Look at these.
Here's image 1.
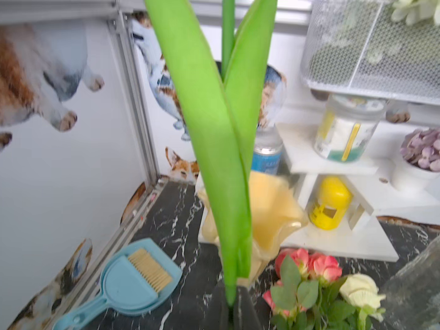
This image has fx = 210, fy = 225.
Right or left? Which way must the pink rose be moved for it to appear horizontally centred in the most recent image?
left
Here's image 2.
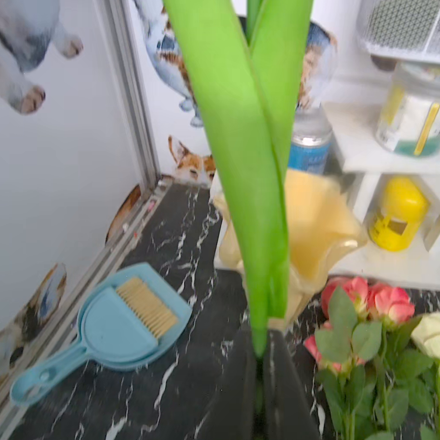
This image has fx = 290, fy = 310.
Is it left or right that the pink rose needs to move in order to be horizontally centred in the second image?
left
